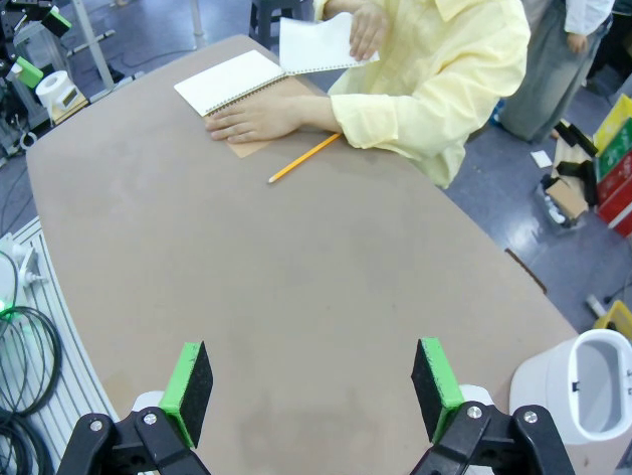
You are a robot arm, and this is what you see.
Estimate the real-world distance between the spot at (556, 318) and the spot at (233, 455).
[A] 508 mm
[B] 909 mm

A

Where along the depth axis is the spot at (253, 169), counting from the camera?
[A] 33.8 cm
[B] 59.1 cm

B

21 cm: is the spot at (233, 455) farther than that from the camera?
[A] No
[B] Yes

B

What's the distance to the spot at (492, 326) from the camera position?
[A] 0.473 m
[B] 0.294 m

A

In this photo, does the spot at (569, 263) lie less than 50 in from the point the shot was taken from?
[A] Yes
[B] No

B

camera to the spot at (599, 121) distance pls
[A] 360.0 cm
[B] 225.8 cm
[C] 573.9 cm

B

